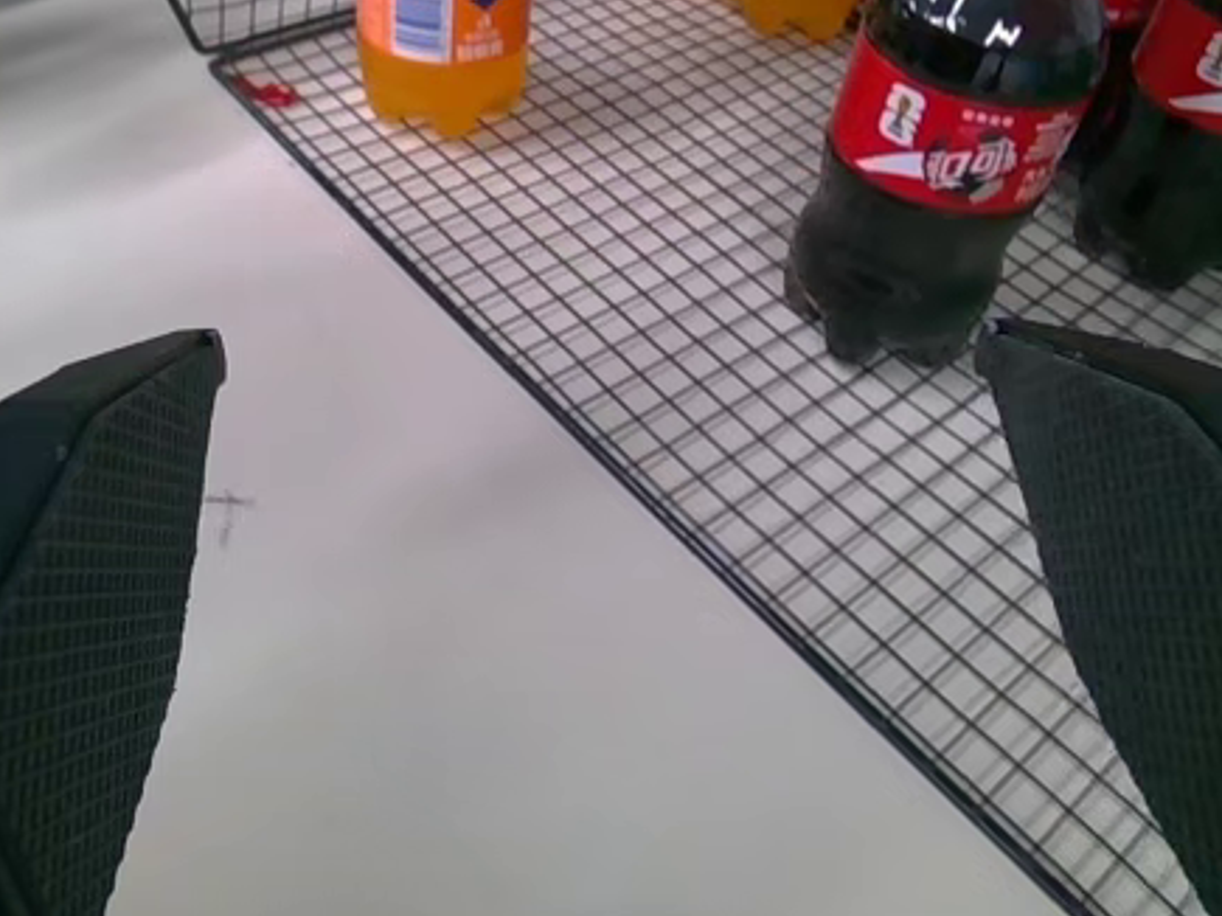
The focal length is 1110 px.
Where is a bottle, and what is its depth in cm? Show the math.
Position in the image: (979, 51)
Edge pixels: (860, 36), (1072, 133)
Size in the image = sqrt((1072 - 860)^2 + (133 - 36)^2) = 233 px
Physical size: about 5.8 cm
Depth = focal length * physical size / size in the image = 1110 * 5.8 / 233 = 27.6 cm
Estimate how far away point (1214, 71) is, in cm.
31.6
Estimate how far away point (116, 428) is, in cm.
7.7
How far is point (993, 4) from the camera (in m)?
0.262
